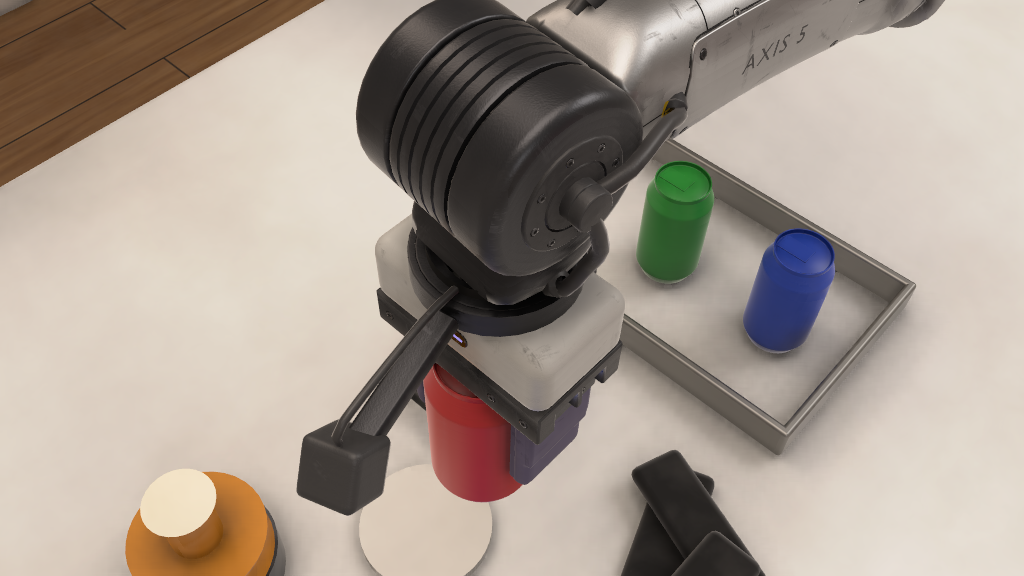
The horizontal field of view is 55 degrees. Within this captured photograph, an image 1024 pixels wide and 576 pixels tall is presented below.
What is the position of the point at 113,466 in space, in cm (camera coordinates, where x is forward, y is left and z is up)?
(69.5, 28.3, -12.7)

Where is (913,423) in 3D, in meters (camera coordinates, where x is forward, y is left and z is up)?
(0.725, -0.298, -0.100)

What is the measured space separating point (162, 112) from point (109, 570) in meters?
0.45

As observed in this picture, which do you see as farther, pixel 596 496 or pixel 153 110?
pixel 153 110

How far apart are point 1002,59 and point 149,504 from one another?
894 mm

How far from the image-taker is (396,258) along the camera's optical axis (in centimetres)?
39.0

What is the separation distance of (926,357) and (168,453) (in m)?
0.58

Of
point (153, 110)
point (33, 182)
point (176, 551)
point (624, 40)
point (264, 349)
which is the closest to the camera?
point (624, 40)

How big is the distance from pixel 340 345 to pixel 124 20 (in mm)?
1696

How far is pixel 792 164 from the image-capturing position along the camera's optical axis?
891 mm

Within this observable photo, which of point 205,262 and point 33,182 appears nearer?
point 205,262

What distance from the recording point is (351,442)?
0.33 metres

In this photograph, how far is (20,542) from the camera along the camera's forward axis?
659 millimetres

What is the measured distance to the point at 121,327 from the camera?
0.77 m

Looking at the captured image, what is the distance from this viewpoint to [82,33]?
2.13 m

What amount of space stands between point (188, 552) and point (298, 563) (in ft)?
0.28

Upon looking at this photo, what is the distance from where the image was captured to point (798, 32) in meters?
0.38

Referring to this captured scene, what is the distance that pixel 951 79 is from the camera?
967 mm

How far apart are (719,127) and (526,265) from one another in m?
0.64

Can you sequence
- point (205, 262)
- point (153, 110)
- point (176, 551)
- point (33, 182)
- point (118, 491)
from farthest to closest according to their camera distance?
point (153, 110) > point (33, 182) > point (205, 262) > point (118, 491) > point (176, 551)

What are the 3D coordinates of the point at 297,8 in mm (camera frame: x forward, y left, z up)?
(2193, 481, 627)

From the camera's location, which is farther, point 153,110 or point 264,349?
point 153,110

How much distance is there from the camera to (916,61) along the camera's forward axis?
983 millimetres
